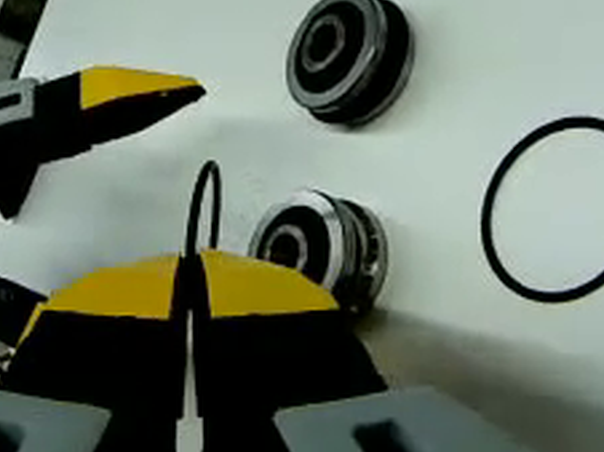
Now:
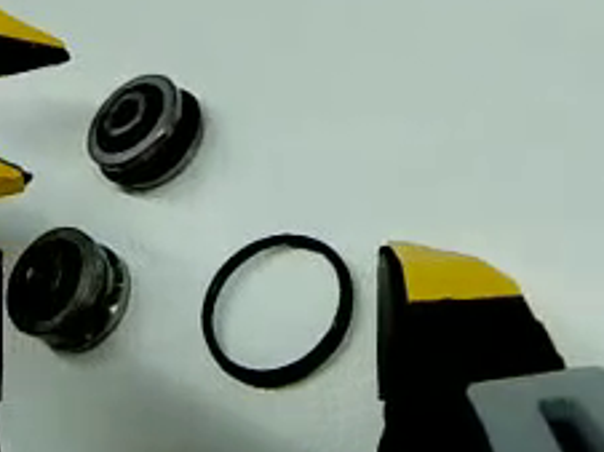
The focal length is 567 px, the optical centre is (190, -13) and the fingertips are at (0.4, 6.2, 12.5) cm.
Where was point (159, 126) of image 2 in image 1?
[366, 45]
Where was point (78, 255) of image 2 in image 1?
[319, 218]
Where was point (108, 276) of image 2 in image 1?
[359, 232]
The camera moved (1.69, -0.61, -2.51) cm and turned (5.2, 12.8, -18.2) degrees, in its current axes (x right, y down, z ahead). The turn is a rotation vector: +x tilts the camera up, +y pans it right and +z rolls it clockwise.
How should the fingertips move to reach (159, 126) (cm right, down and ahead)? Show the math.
Same point in image 1: (366, 45)
Lens distortion: too large to triangulate
Depth ~ 19.0 cm
Right of the camera = (x - centre x) * depth / focal length = (159 - 190) * 19.0 / 567 = -1.0 cm
Down from the camera = (y - centre y) * depth / focal length = (126 - (-13)) * 19.0 / 567 = 4.7 cm
From the fingertips = (right, down, depth) - fingertips = (-1.0, 4.7, 19.0) - (0.4, 6.2, 12.5) = (-1.4, -1.5, 6.5) cm
If I closed now, would that point be between the fingertips? no
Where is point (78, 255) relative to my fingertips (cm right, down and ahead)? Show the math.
Same point in image 1: (319, 218)
Lens distortion: too large to triangulate
Depth ~ 16.4 cm
Right of the camera ~ -3.5 cm
Down from the camera ~ 8.5 cm
From the fingertips = (right, down, depth) - fingertips = (-3.5, 8.5, 16.4) - (0.4, 6.2, 12.5) = (-3.9, 2.3, 3.9) cm
If I closed now, would that point be between the fingertips? no
